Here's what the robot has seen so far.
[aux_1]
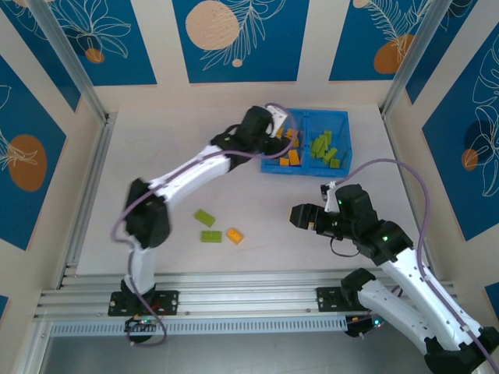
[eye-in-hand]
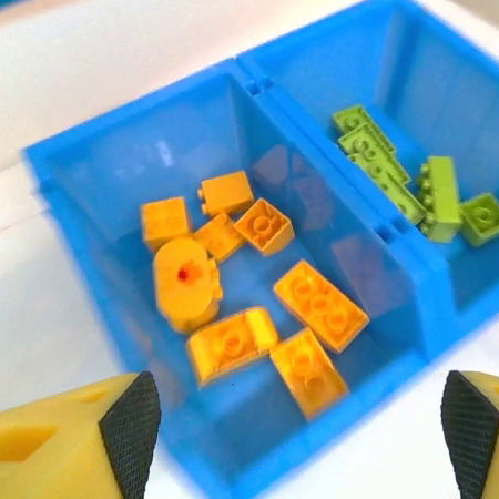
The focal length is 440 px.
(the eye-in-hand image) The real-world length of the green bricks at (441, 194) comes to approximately 7.1 centimeters.
